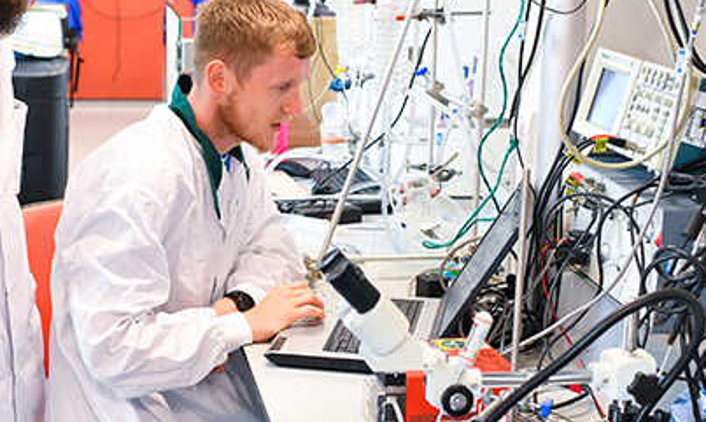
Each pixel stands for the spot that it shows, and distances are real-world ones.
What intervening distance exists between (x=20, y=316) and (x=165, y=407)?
300mm

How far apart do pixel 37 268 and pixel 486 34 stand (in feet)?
3.29

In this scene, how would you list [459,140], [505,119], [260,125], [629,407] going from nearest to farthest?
[629,407]
[260,125]
[505,119]
[459,140]

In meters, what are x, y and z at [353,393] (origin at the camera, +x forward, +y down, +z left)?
(1.65, 0.29, 0.00)

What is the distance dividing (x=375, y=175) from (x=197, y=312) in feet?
4.73

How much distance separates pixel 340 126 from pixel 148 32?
16.3 ft

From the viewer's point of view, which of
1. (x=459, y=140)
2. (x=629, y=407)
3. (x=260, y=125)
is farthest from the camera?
(x=459, y=140)

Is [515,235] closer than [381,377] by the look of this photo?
No

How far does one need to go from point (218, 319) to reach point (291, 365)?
206mm

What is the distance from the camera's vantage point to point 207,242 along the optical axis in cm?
168

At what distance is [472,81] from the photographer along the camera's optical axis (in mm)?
2419

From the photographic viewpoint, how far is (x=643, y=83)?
174 centimetres

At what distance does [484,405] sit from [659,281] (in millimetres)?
441

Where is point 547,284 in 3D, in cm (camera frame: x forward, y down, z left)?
(190, 13, -35)

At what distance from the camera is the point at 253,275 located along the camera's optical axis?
1805 mm

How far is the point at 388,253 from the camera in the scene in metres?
2.41

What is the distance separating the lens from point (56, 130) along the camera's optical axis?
4125 mm

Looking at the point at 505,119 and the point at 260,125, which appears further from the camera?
the point at 505,119

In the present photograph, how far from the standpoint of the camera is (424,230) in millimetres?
2490

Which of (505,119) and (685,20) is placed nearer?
(685,20)

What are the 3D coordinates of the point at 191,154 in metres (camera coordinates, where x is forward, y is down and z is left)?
(1.61, -0.09, 0.25)

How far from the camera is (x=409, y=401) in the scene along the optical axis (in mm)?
1402

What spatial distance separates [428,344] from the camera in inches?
50.4
